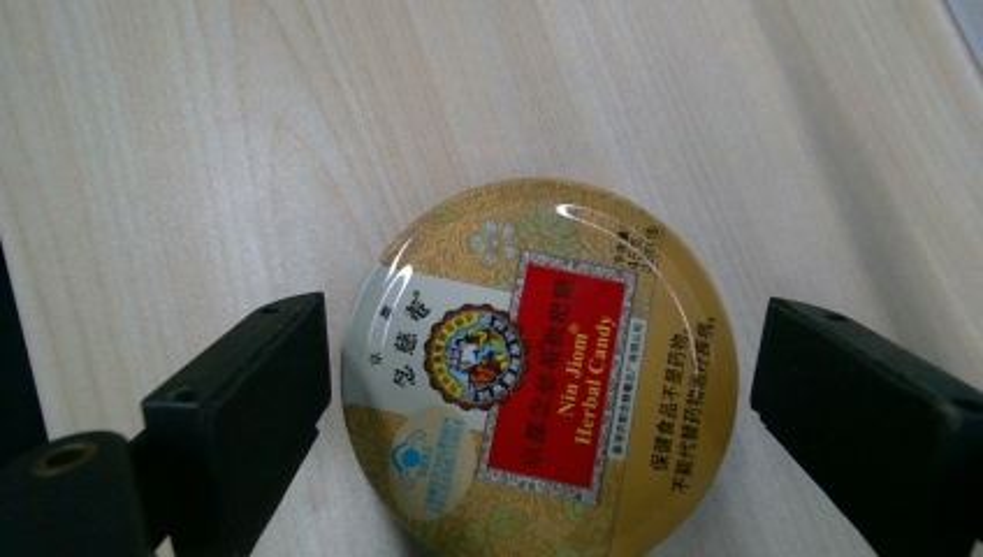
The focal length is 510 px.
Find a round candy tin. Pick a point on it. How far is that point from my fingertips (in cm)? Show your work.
Where the fingertips would meet: at (530, 307), depth ≈ 11.2 cm
Round candy tin: at (541, 363), depth ≈ 8.8 cm
Forward = object depth − fingertip depth = 8.8 − 11.2 = -2.4 cm
Right of the fingertips ≈ 0.0 cm
Down from the fingertips ≈ 0.8 cm
Distance = √(forward² + right² + down²) = √((-2.4)² + 0.0² + 0.8²) = 2.5 cm
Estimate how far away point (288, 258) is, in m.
0.115
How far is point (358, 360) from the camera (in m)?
0.088
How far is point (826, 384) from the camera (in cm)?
7.4
